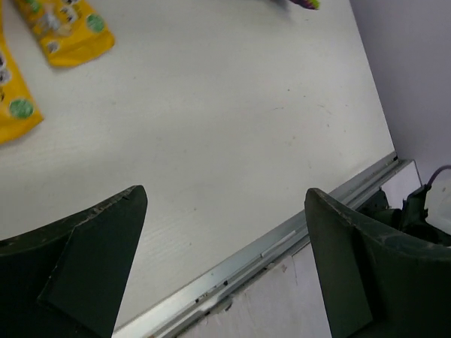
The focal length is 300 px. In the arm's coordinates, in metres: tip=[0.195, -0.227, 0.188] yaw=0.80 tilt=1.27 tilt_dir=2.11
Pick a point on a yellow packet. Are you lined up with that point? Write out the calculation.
Yellow packet: pixel (72, 34)
Where the gripper would land, going straight down: (115, 217)
Gap right in the image: about -0.066 m
Gap up in the image: about 0.155 m
Image right, in the arm's axes = (cos(yaw), sin(yaw)) = (cos(0.80), sin(0.80)) = (0.697, 0.717)
Image up, in the arm's axes = (-sin(yaw), cos(yaw)) = (-0.717, 0.697)
Move = gap right * image right + gap up * image up = -0.066 * (0.697, 0.717) + 0.155 * (-0.717, 0.697) = (-0.157, 0.061) m
Target = tip + move = (0.195, -0.227) + (-0.157, 0.061) = (0.038, -0.166) m
Length of the move = sqrt((-0.157)^2 + 0.061^2) = 0.168 m
Lined up (within 0.02 m)? 0.168 >= 0.02, so no
